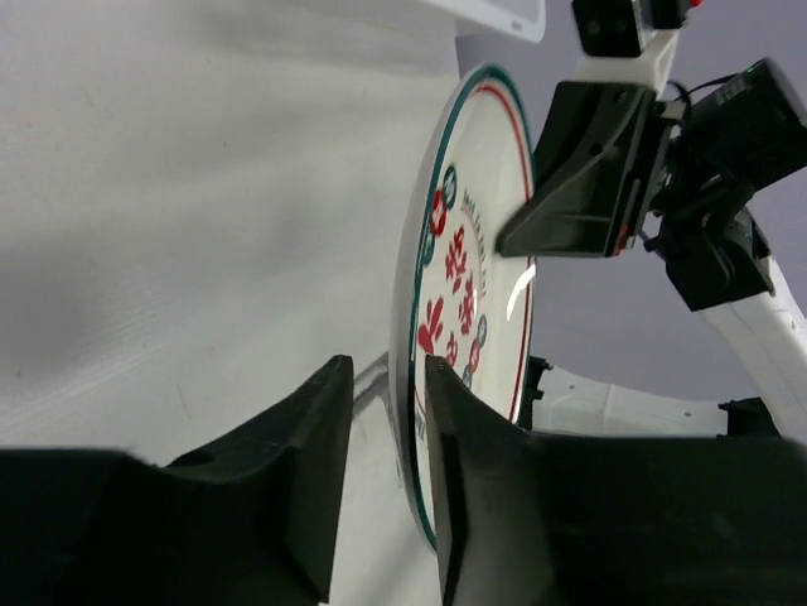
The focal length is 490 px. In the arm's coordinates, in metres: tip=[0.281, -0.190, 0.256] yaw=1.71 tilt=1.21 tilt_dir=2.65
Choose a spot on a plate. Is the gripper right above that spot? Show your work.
Plate: pixel (473, 240)
Going straight down, the gripper lands at: (33, 331)
Error right in the image ≈ 0.098 m
Error up in the image ≈ 0.047 m
Image right, in the arm's axes = (cos(yaw), sin(yaw)) = (cos(1.71), sin(1.71)) = (-0.139, 0.990)
Image up, in the arm's axes = (-sin(yaw), cos(yaw)) = (-0.990, -0.139)
Move = error right · image right + error up · image up = 0.098 · (-0.139, 0.990) + 0.047 · (-0.990, -0.139) = (-0.060, 0.090) m
New position = tip + move = (0.281, -0.190) + (-0.060, 0.090) = (0.221, -0.100) m
Length of the move = √((-0.060)² + 0.090²) = 0.108 m
Lined up (within 0.02 m)? 0.108 ≥ 0.02, so no
